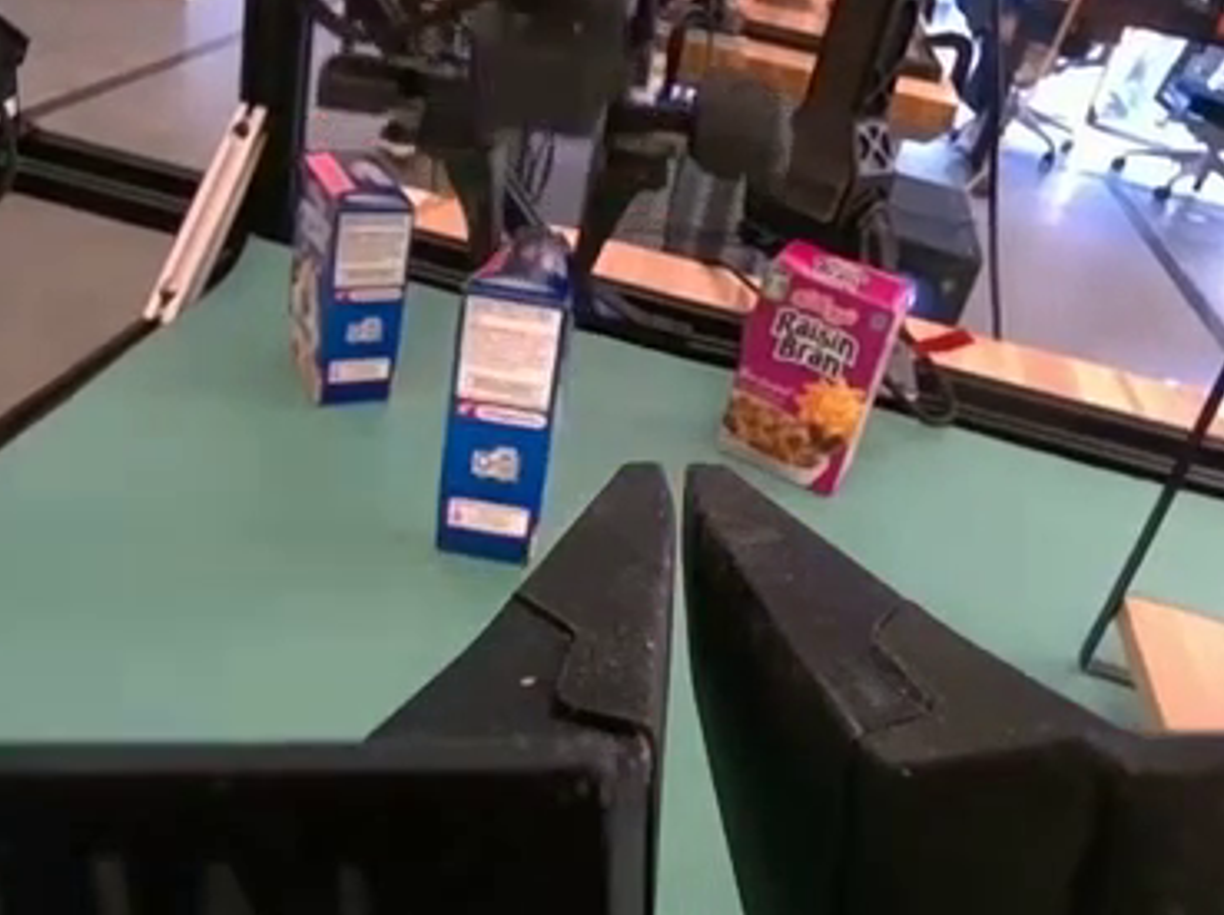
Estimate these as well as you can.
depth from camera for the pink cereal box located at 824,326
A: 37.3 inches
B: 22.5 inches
B
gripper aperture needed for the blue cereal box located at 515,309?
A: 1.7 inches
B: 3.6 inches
A
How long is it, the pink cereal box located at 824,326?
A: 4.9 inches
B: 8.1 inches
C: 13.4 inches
A
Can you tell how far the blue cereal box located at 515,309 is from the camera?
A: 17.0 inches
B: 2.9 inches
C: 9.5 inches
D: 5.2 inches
A
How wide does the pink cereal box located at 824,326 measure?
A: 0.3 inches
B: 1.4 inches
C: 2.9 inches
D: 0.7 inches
C
